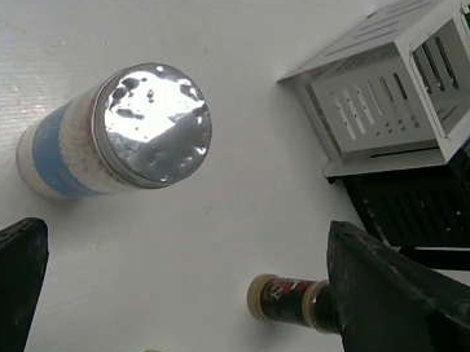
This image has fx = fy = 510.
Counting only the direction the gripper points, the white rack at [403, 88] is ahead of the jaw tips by 224 mm.
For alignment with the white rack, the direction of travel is right.
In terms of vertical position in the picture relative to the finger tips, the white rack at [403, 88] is further up.
